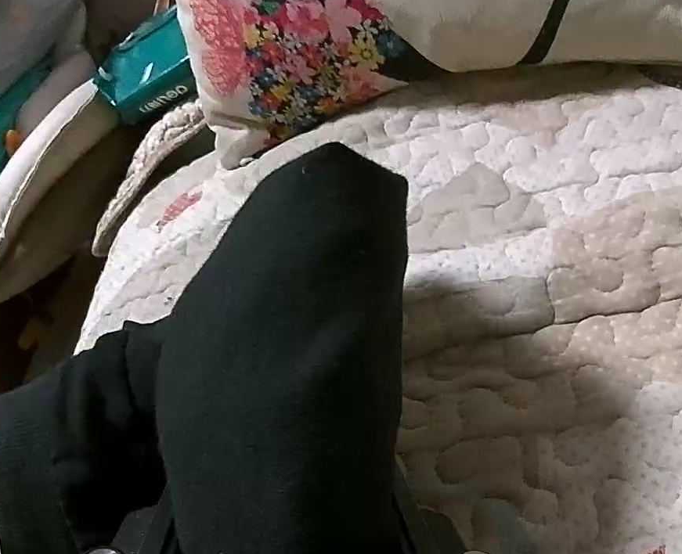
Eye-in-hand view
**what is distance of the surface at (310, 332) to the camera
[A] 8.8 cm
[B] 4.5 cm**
[A]

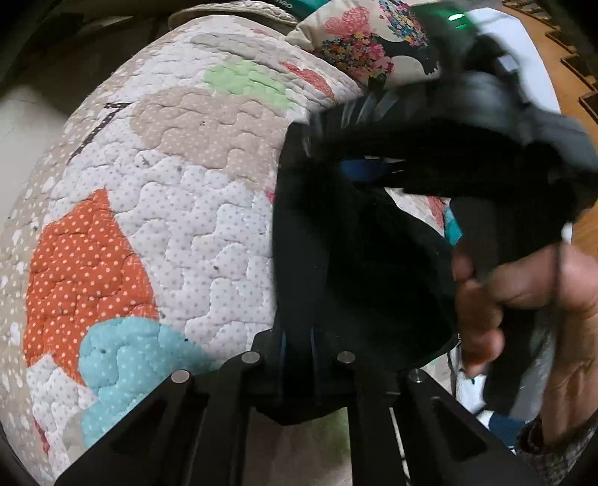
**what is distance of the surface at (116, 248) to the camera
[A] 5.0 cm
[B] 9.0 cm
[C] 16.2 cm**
[B]

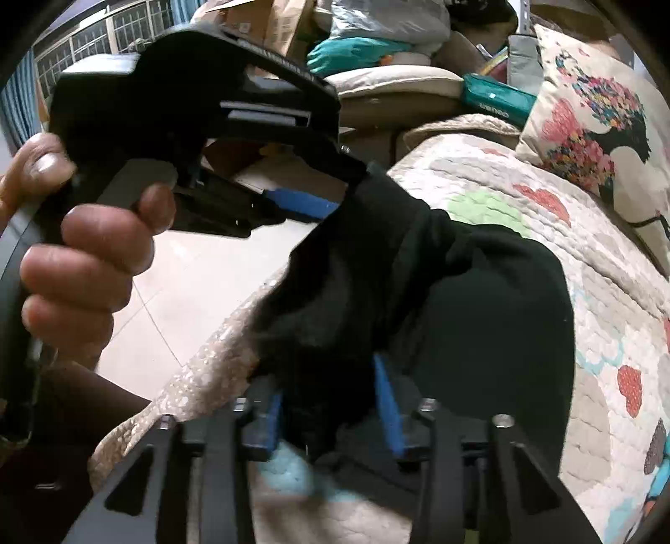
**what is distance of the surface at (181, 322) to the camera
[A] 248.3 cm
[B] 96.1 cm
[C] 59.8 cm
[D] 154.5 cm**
[C]

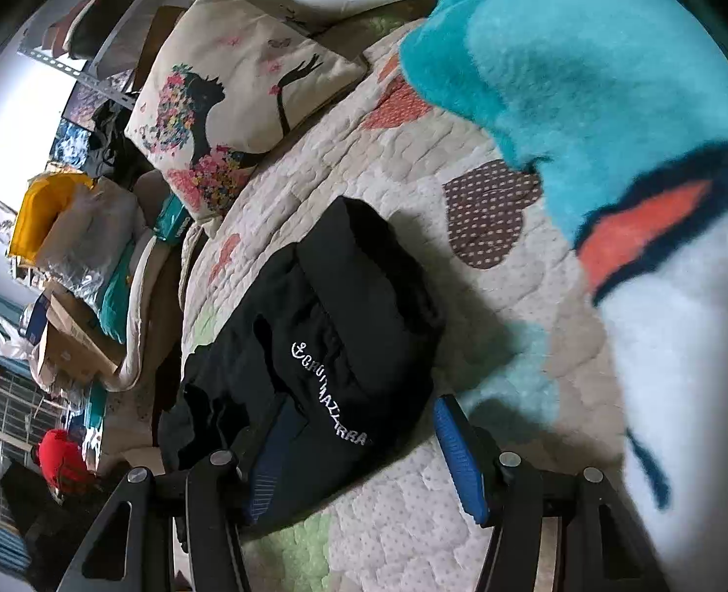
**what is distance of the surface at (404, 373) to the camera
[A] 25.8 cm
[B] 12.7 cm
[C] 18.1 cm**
[B]

